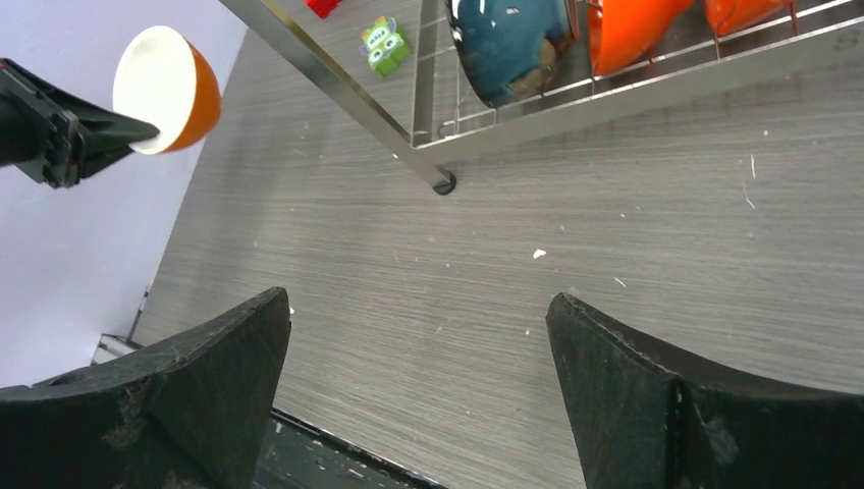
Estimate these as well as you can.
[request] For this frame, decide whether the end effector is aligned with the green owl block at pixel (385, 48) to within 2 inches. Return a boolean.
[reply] False
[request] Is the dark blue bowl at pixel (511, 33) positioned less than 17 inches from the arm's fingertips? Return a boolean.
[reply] True
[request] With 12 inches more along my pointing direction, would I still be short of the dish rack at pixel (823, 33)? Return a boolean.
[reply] False
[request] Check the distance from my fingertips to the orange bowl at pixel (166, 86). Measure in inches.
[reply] 16.5
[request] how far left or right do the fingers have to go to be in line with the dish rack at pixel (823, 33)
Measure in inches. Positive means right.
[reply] 8.1
